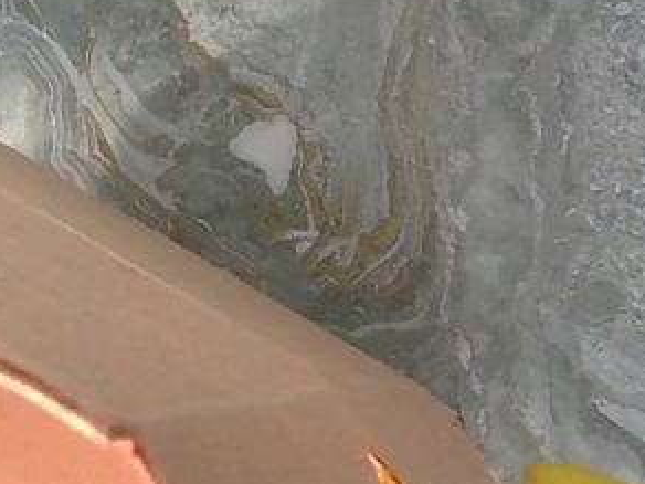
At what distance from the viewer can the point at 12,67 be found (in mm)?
275

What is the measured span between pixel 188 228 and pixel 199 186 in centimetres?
1.2

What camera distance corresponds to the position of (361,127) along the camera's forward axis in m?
0.233

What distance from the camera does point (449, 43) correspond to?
0.746 ft

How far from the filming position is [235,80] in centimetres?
24.8

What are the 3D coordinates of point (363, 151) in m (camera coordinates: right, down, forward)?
(0.011, -0.024, 0.232)

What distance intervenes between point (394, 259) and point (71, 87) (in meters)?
0.113

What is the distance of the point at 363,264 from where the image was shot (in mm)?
228

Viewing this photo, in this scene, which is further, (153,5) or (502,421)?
(153,5)

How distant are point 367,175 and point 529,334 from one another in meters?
0.060

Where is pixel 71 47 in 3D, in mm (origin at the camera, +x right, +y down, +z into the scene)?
(-74, -59, 269)

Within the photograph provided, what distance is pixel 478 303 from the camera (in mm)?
216

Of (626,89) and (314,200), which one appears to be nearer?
(626,89)

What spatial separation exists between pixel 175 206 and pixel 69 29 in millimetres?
68

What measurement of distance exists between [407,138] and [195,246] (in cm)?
6.6

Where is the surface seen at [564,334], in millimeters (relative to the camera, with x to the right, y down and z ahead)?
(59, 23, 207)

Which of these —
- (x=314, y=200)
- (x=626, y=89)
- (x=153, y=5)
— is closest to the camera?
(x=626, y=89)

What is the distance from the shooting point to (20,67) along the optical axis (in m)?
0.274

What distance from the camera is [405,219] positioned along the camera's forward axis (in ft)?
0.739

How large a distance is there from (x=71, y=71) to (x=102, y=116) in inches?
0.74

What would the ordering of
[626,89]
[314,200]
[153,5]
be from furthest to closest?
[153,5], [314,200], [626,89]

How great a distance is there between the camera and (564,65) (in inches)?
8.49
